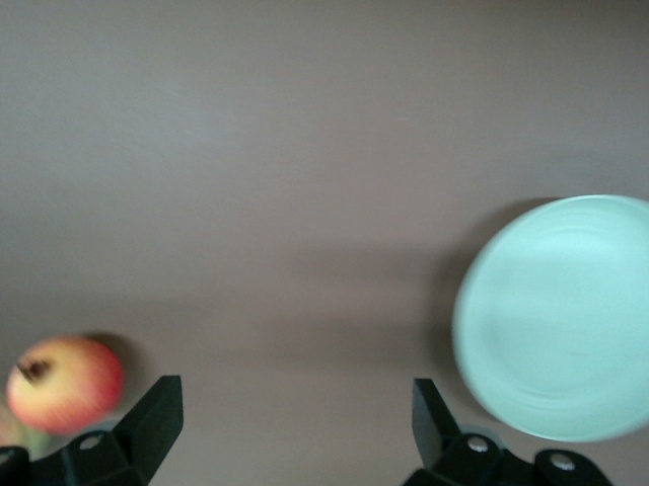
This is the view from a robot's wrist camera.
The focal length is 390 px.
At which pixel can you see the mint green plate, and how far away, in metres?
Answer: column 558, row 318, 0.36 m
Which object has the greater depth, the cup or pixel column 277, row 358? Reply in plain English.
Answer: I can't tell, because I don't see any cup.
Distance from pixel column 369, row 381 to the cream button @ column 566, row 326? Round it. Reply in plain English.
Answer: I can't find the cream button in this picture.
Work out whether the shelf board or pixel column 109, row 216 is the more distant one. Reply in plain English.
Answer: I'd need a view that shows the shelf board, and this one doesn't.
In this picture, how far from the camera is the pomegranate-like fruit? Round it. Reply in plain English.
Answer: Seen from the camera, the pomegranate-like fruit lies at a depth of 0.30 m.
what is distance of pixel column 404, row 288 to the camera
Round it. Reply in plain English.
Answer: The camera is separated from pixel column 404, row 288 by 0.36 m.
